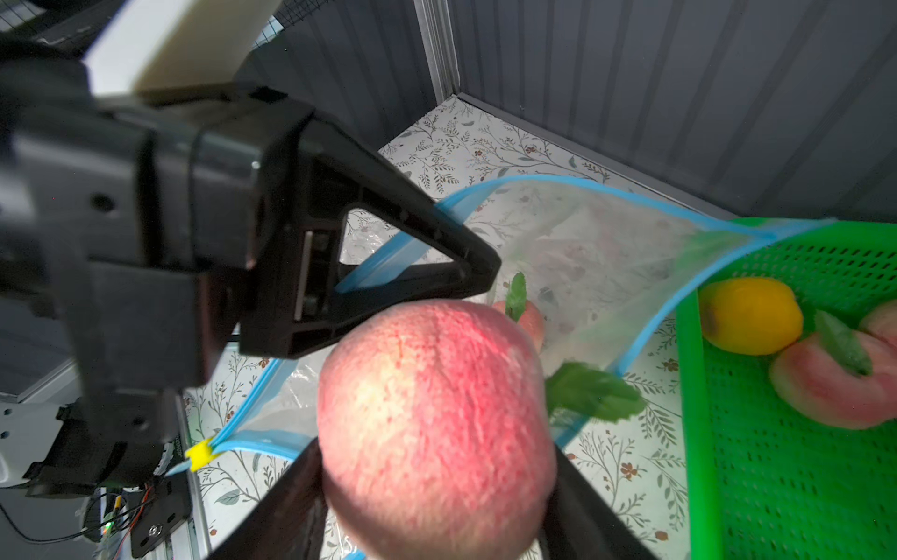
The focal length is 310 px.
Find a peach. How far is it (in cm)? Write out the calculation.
Position in the image: (437, 421)
Endpoints: (318, 429), (548, 429)
Apparent size = 548 − 318 = 230 px
Physical size ≈ 5.4 cm
Depth = focal length × physical size ÷ apparent size = 310 × 5.4 ÷ 230 = 7.3 cm
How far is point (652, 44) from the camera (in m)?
0.374
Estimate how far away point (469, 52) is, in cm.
63.3
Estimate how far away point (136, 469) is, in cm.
39.0
